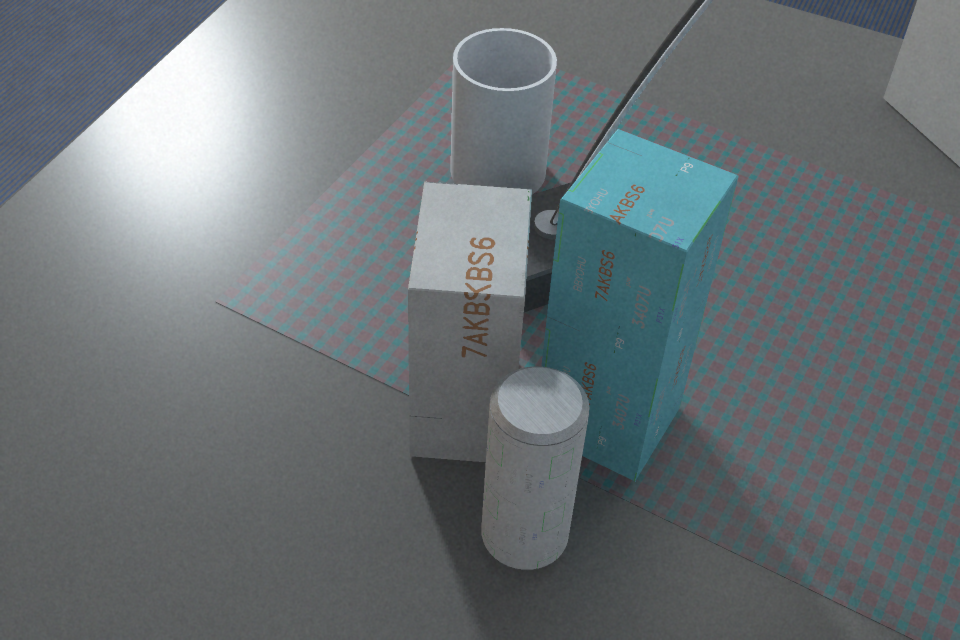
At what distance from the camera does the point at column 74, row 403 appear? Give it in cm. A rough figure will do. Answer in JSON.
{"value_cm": 81}
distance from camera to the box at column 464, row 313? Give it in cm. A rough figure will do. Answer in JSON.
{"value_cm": 69}
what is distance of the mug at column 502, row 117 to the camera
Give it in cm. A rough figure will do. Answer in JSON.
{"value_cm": 89}
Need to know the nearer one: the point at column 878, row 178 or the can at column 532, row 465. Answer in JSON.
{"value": "can at column 532, row 465"}
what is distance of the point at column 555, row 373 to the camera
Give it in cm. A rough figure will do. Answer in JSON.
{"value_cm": 67}
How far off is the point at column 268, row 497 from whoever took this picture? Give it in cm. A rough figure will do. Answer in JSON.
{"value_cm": 77}
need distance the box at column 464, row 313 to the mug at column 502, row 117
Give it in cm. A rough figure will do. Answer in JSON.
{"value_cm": 25}
